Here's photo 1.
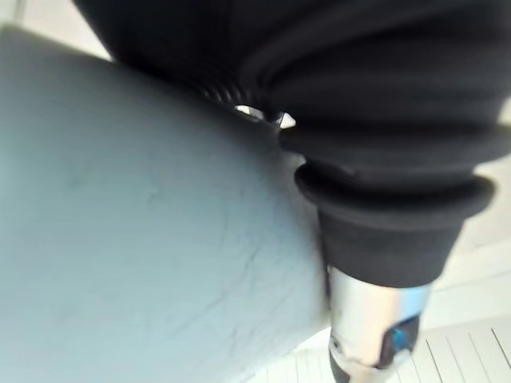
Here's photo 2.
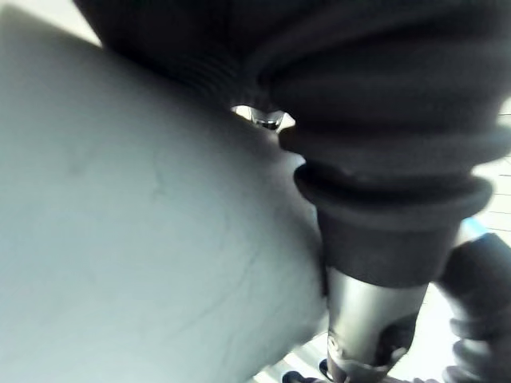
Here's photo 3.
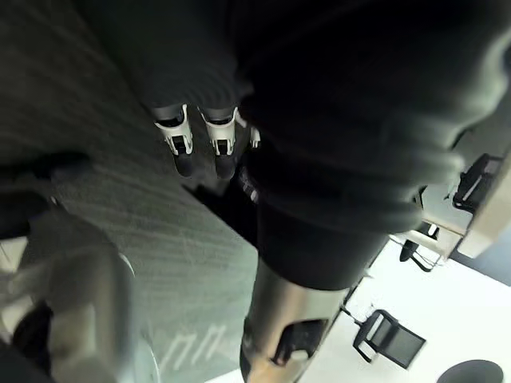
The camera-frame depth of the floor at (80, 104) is 22 inches.
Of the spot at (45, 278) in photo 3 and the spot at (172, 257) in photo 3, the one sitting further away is the spot at (172, 257) in photo 3.
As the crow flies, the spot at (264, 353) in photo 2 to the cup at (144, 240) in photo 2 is 2 inches.
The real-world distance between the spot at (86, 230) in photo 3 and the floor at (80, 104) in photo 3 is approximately 17 inches.
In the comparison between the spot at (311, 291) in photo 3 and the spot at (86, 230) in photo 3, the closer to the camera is the spot at (311, 291) in photo 3.
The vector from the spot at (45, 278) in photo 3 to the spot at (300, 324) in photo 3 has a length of 9 inches.
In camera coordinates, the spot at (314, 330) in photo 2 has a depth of 3 inches.
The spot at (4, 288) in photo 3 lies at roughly 8 inches from the camera.
